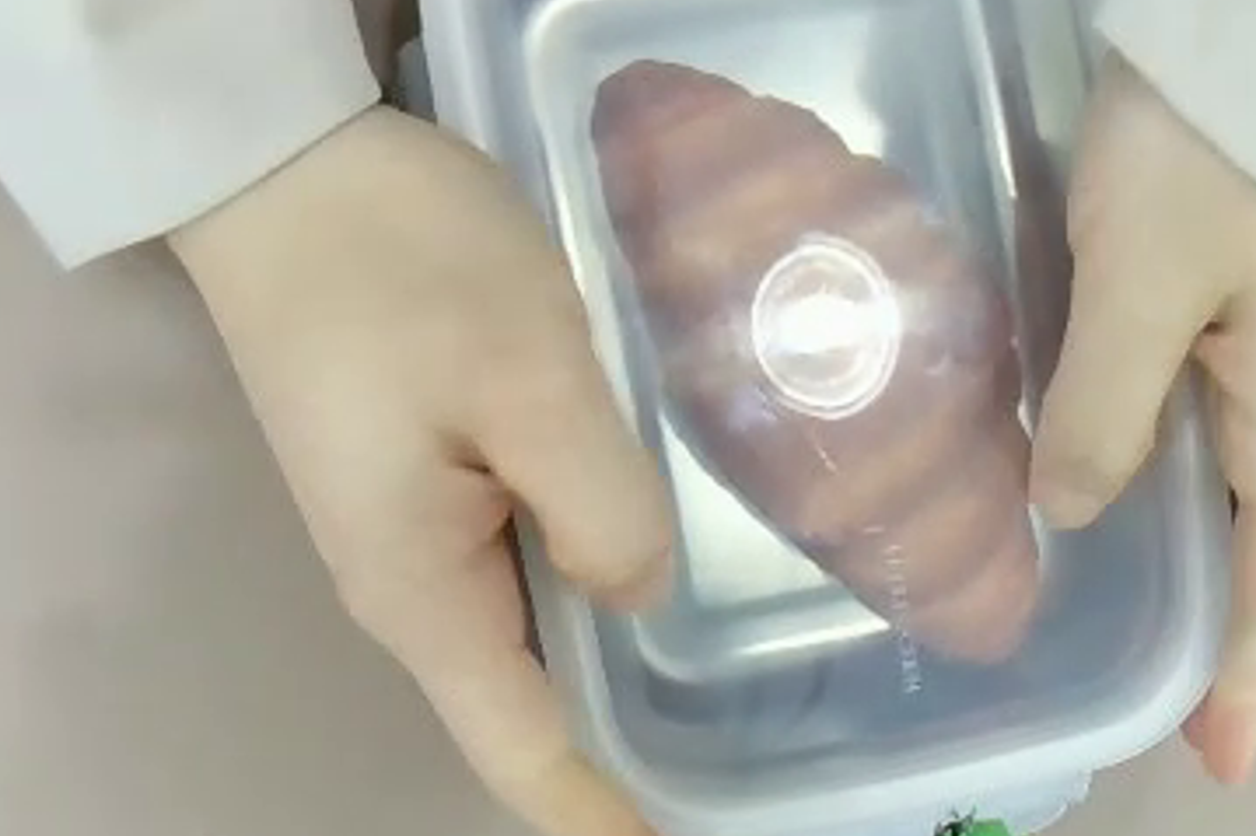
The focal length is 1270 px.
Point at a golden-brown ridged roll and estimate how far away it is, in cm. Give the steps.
Position in the image: (834, 337)
Edge pixels: (595, 113), (1033, 550)
Size in pixels = √((1033 − 595)² + (550 − 113)²) = 619 px
True size ≈ 12.8 cm
Depth = focal length × true size ÷ size in pixels = 1270 × 12.8 ÷ 619 = 26.3 cm
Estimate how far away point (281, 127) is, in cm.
18.2
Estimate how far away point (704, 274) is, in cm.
24.2
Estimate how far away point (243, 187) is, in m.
0.184
